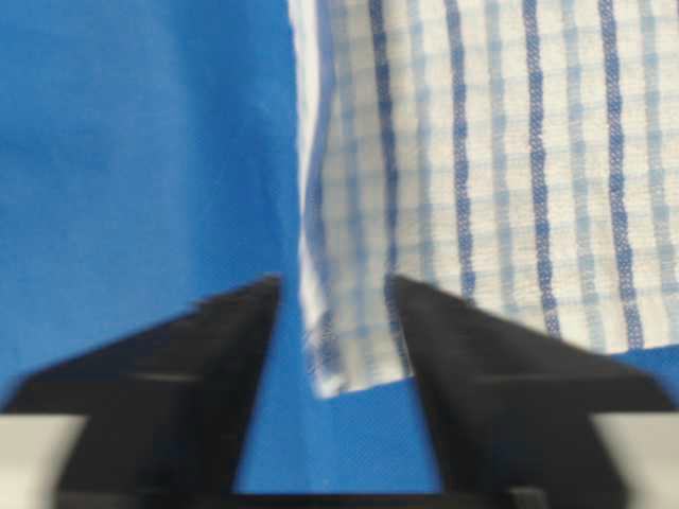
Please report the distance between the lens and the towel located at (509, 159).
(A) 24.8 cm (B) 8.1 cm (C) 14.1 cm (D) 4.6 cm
(A)
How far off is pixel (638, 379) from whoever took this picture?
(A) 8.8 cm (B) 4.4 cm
(A)
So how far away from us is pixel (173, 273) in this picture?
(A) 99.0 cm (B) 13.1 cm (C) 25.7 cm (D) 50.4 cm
(C)
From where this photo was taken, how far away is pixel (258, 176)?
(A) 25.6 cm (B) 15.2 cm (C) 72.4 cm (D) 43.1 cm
(A)
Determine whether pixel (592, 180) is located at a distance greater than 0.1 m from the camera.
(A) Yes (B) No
(A)
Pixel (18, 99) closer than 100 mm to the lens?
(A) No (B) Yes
(A)
